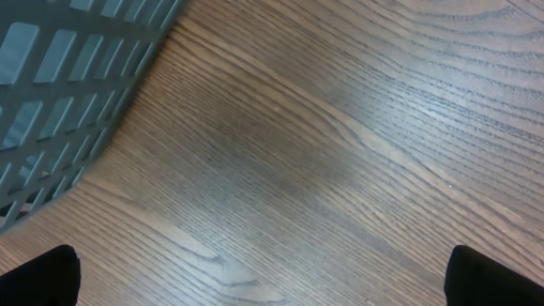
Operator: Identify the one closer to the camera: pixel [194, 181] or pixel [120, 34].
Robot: Pixel [120, 34].
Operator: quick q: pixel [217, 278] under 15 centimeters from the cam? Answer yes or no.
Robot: No.
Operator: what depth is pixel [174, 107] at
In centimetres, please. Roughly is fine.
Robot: 29 centimeters.
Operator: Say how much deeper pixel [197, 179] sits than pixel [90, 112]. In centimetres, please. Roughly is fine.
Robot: 6 centimeters.
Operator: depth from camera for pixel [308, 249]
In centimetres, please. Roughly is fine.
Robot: 30 centimeters.
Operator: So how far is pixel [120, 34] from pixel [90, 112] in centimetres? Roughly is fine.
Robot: 6 centimeters.
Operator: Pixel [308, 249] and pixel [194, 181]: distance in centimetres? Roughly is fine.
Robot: 11 centimeters.
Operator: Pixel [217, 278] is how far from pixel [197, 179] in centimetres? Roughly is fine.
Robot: 9 centimeters.
